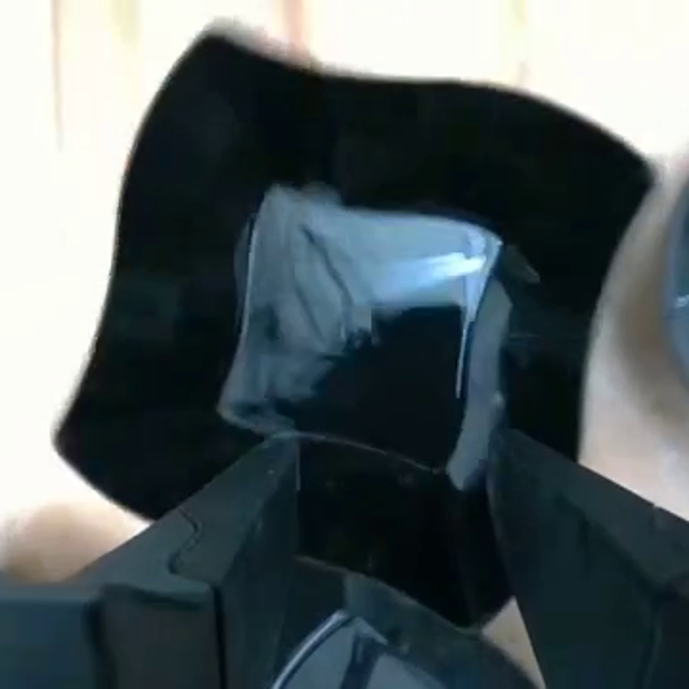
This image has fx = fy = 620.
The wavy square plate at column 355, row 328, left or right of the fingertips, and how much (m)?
For the wavy square plate at column 355, row 328: 0.005 metres left.

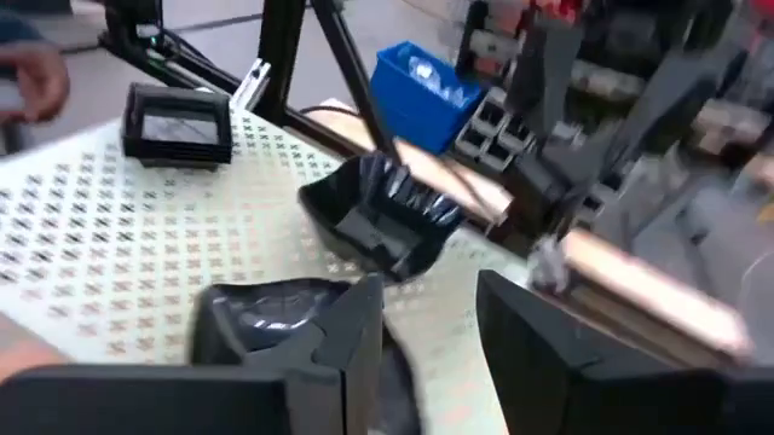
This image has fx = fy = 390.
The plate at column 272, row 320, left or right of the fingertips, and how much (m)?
For the plate at column 272, row 320: 0.058 metres left.

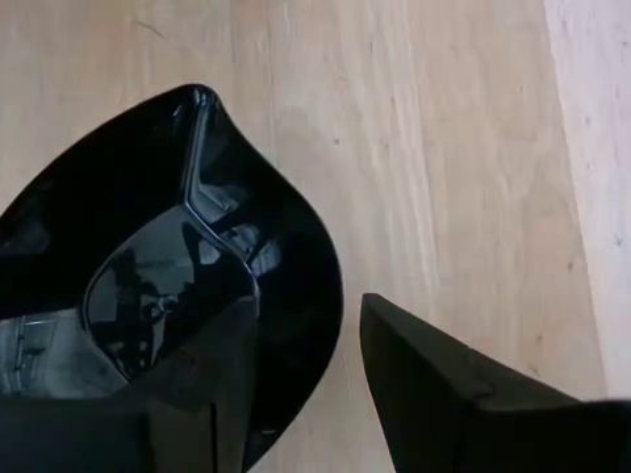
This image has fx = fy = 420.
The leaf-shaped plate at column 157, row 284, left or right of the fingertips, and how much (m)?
For the leaf-shaped plate at column 157, row 284: 0.038 metres left.

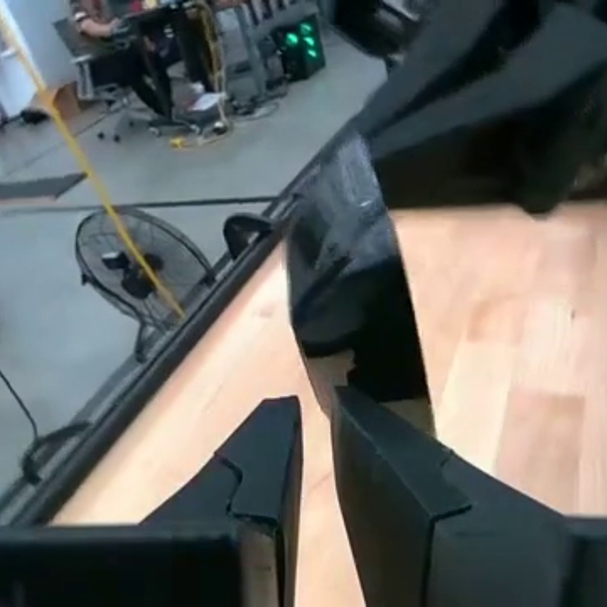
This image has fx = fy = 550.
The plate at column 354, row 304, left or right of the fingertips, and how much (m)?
For the plate at column 354, row 304: 0.010 metres right.

